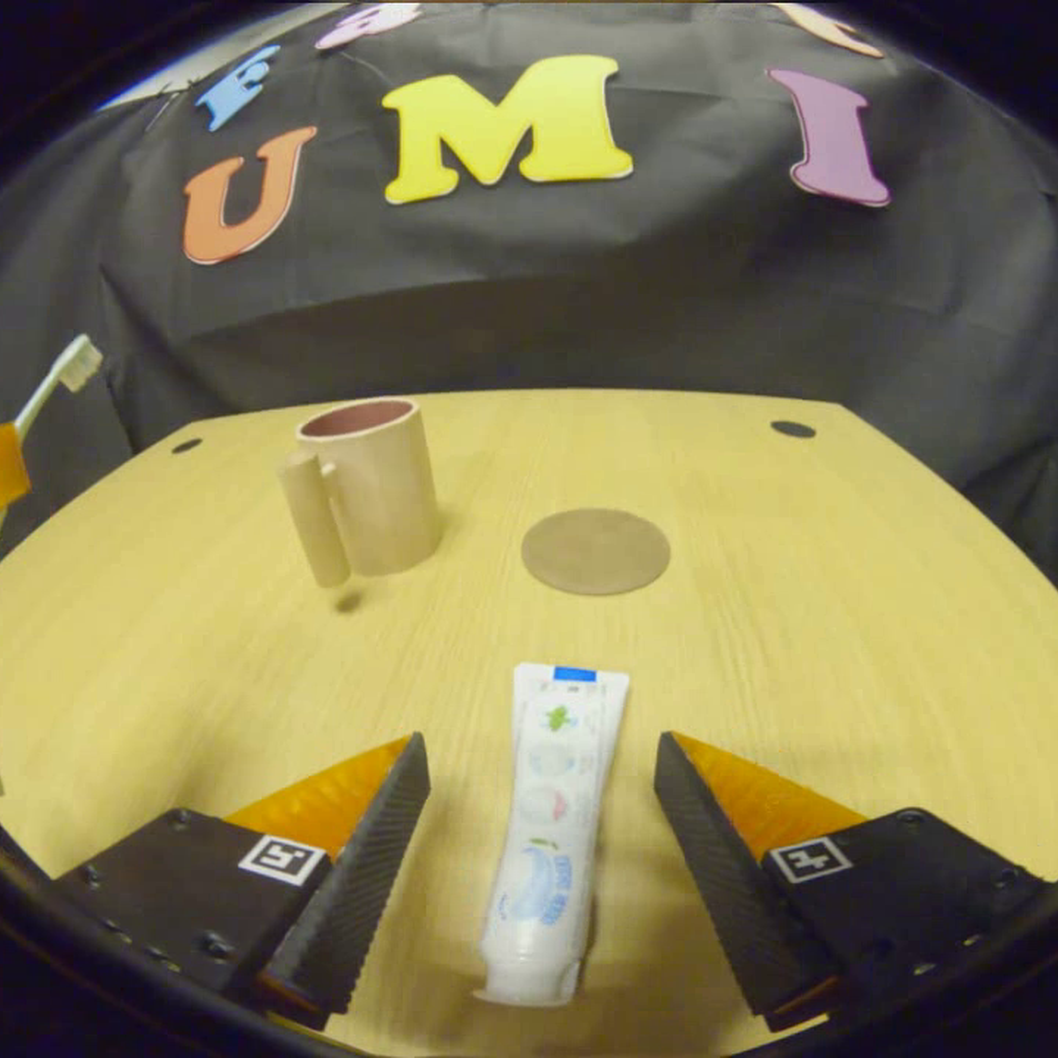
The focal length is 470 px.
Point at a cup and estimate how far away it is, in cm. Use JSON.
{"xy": [375, 485], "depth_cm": 23.9}
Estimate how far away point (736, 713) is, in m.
0.18
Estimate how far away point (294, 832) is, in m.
0.08
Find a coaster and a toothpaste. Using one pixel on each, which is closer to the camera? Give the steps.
Coaster: pixel (595, 551), depth ≈ 28.1 cm
Toothpaste: pixel (551, 823), depth ≈ 13.3 cm
Comparison: 13.3 < 28.1
Answer: toothpaste
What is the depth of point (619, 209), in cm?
43.4
